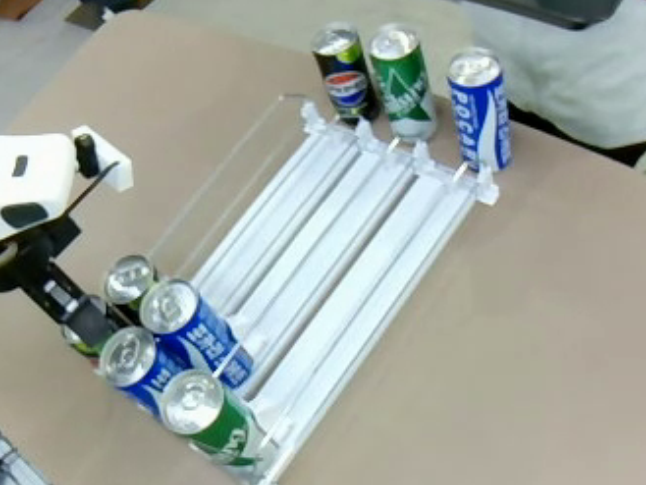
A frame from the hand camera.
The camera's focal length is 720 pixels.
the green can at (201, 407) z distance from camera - 52.8cm
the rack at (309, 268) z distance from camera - 71.7cm
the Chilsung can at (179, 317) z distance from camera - 57.1cm
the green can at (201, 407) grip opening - 5.1cm
